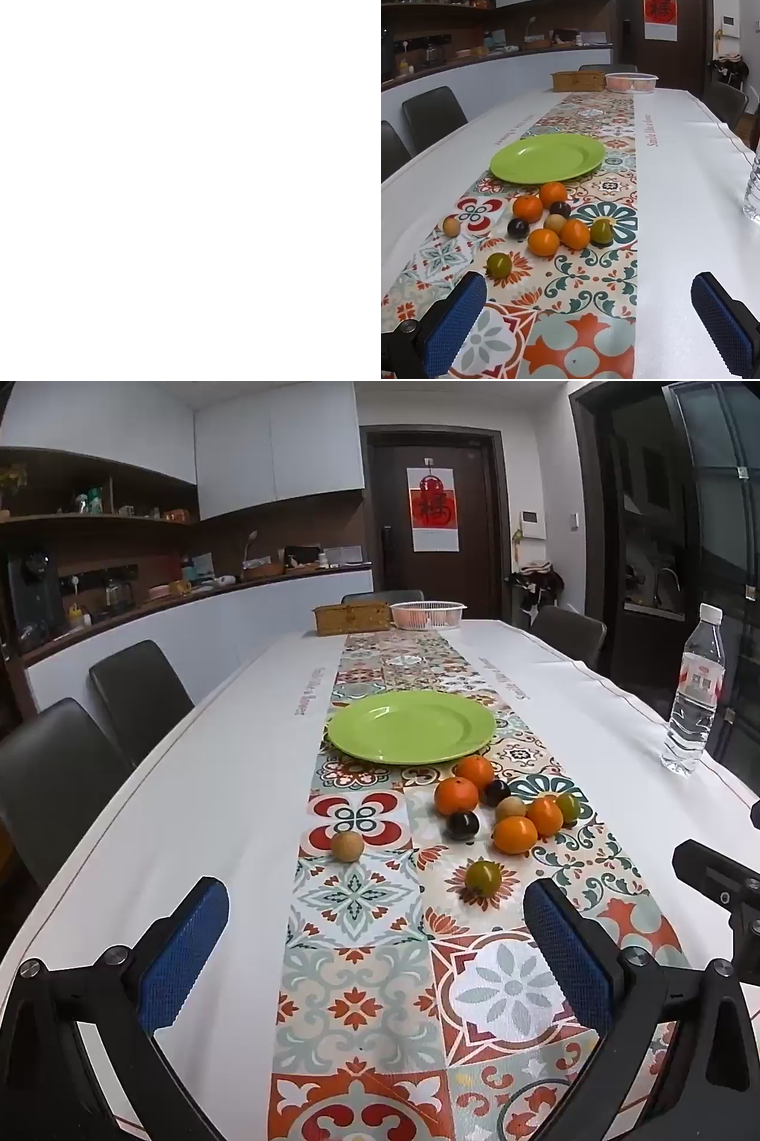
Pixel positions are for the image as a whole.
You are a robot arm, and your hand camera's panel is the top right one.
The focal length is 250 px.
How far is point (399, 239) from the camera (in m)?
0.297
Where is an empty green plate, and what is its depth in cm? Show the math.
Position in the image: (547, 157)
Edge pixels: (489, 168), (605, 148)
Size in pixels = sqrt((605 - 489)**2 + (168 - 148)**2) = 118 px
Real size ~ 22.1 cm
Depth = focal length * real size / size in pixels = 250 * 22.1 / 118 = 46.8 cm
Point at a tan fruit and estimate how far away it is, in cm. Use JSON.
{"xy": [451, 227], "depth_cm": 29.4}
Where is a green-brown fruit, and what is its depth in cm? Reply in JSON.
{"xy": [499, 264], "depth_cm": 23.9}
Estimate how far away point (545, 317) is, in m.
0.210
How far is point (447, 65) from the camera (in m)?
1.185
